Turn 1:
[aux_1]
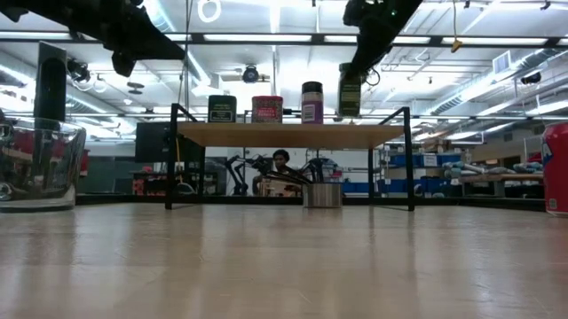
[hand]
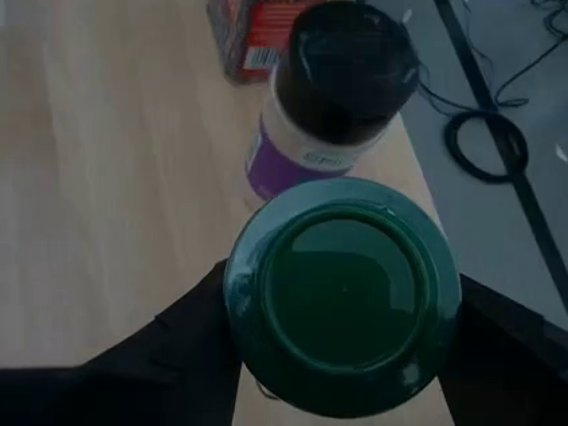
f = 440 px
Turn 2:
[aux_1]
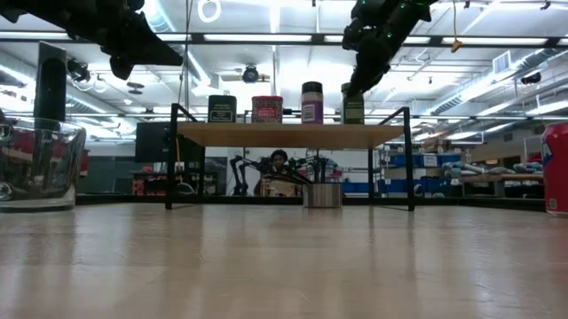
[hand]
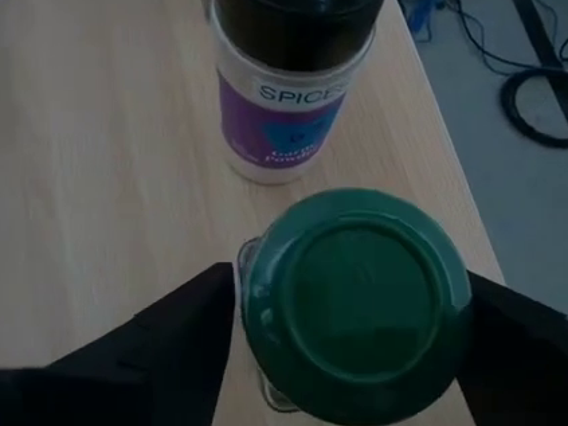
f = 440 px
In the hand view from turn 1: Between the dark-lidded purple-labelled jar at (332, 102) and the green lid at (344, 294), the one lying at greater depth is the dark-lidded purple-labelled jar.
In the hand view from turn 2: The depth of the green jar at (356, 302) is 0.081 meters.
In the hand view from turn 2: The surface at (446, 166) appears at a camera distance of 0.217 meters.
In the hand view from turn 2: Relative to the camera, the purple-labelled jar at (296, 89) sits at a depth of 0.125 meters.
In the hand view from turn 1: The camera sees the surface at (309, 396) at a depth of 0.079 meters.
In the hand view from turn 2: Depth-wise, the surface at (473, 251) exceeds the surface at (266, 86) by 0.080 meters.
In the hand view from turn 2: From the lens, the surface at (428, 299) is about 0.081 meters away.
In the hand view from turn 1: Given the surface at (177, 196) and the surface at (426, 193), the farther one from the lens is the surface at (426, 193).
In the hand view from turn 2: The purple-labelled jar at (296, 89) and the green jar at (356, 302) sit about 0.069 meters from each other.
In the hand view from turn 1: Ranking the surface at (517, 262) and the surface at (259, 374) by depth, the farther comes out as the surface at (517, 262).
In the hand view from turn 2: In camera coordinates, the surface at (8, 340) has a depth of 0.312 meters.
